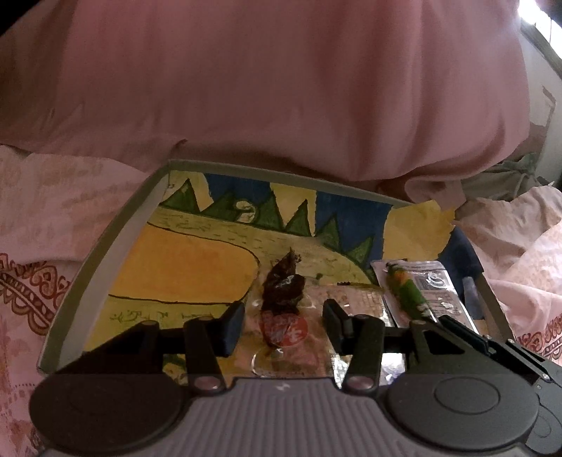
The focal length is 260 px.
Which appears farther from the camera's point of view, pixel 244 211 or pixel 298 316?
pixel 244 211

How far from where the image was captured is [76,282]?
0.433ft

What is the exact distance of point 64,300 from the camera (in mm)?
119

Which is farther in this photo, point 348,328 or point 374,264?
point 374,264

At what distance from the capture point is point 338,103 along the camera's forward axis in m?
0.334

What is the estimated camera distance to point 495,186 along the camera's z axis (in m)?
0.443

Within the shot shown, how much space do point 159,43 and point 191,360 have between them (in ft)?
1.534

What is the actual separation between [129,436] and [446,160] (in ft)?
1.489

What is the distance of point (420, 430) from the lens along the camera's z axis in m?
0.039

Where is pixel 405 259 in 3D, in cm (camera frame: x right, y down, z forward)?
(13.3, 1.7, 26.5)

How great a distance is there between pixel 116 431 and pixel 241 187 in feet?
0.885

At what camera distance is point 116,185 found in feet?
0.787

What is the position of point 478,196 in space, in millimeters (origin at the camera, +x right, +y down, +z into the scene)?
(404, -98, 423)

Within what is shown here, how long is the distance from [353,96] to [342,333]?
1.099ft

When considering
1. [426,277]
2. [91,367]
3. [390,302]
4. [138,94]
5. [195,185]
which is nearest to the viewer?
[91,367]

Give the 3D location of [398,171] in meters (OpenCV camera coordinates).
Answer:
(0.177, -0.112, 0.366)

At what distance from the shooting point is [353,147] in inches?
13.98

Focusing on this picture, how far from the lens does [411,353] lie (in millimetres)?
77

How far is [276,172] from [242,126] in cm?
13.6

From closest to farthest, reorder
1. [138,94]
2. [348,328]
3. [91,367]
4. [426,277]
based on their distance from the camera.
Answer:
[91,367] < [348,328] < [426,277] < [138,94]

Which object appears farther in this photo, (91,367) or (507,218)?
(507,218)

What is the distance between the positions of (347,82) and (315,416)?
1.258 feet

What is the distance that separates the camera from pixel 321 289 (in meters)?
0.187
